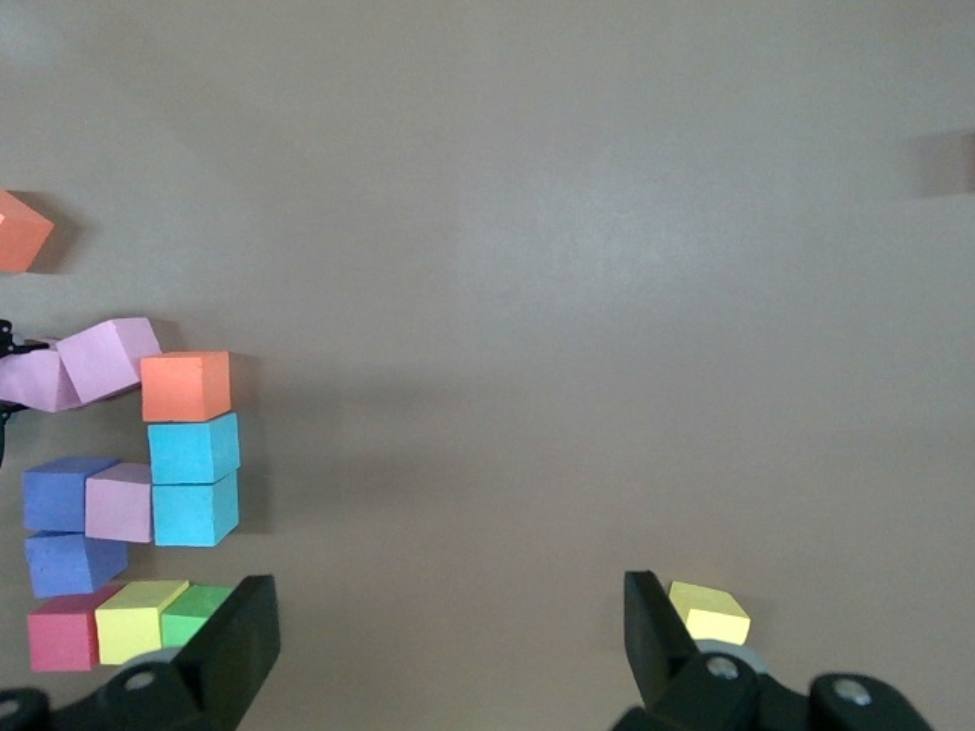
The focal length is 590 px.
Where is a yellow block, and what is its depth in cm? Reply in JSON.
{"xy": [130, 632], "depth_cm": 58.5}
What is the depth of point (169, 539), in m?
0.57
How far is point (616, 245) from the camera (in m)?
0.60
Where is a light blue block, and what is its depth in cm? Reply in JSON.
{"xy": [188, 453], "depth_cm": 56.7}
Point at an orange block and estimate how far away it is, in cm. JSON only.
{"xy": [185, 384], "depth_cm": 55.8}
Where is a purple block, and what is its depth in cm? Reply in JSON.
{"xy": [99, 357], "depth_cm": 54.9}
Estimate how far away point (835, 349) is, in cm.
60.4
